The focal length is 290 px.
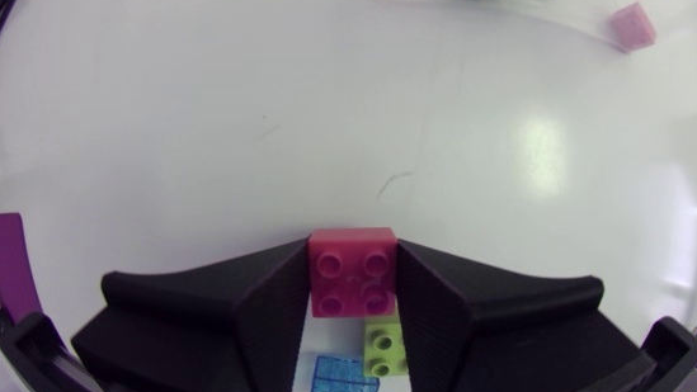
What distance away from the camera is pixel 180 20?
0.13 m

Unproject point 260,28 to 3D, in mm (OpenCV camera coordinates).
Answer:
(-47, -88, 129)

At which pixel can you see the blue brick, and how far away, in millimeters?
(339,383), 115 millimeters

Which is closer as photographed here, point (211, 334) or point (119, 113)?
point (211, 334)

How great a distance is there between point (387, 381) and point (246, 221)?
0.12 metres

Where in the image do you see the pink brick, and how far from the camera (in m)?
(353, 273), 0.100 m

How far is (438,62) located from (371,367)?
0.495ft

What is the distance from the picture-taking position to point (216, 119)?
13.1 cm

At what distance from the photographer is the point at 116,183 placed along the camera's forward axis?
133 millimetres

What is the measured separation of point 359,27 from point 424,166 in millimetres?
78

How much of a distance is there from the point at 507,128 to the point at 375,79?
0.241 ft

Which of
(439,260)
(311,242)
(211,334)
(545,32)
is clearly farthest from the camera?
(545,32)

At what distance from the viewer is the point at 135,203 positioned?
133 mm

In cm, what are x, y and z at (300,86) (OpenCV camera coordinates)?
(-2.3, -5.2, 13.0)

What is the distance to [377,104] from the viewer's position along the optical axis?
130 mm

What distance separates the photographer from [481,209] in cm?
13.3

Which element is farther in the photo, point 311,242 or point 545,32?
point 545,32

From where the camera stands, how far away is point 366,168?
0.13m

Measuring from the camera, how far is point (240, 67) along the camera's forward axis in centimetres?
13.0
